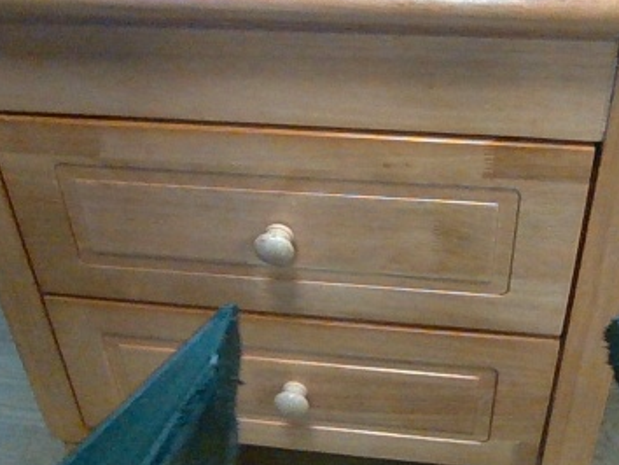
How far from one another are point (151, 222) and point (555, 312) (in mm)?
271

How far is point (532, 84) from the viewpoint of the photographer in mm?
360

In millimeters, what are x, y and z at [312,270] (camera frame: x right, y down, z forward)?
(2, 24, 466)

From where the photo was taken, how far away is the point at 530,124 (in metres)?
0.375

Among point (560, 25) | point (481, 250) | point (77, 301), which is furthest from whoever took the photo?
point (77, 301)

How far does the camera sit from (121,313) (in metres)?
0.527

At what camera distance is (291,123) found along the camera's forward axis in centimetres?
40.4

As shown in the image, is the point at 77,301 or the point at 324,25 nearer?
the point at 324,25

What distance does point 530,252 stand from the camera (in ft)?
1.392

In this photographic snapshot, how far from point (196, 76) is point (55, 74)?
88 mm

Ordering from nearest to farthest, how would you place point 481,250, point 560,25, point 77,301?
point 560,25 < point 481,250 < point 77,301

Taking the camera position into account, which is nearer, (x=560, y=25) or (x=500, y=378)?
(x=560, y=25)

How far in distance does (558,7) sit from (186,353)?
29.7 centimetres

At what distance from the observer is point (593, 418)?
1.647 feet

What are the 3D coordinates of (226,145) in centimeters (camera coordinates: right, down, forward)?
(-5.0, -5.3, 42.1)

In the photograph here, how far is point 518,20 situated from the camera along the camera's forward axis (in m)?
0.330

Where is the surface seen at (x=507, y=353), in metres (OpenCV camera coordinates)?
(0.137, 0.083, 0.479)

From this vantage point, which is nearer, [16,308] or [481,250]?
[481,250]

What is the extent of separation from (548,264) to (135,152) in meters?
0.265

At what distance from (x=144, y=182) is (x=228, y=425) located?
37.2cm

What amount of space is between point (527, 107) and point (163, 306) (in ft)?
0.960

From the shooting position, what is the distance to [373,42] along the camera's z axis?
14.33 inches

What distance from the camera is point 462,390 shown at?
50.9cm
